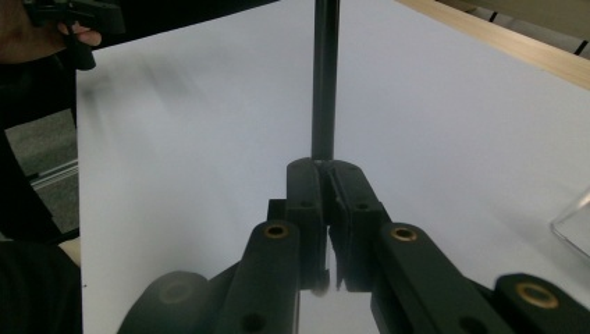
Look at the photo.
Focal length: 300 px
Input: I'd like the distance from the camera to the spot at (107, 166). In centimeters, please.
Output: 30 cm
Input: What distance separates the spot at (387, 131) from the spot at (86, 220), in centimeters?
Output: 28 cm
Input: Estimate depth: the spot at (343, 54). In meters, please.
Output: 0.40 m
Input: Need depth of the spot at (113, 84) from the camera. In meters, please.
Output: 0.40 m
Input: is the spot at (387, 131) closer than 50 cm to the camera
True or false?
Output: true
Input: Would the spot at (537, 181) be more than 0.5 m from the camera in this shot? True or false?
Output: false
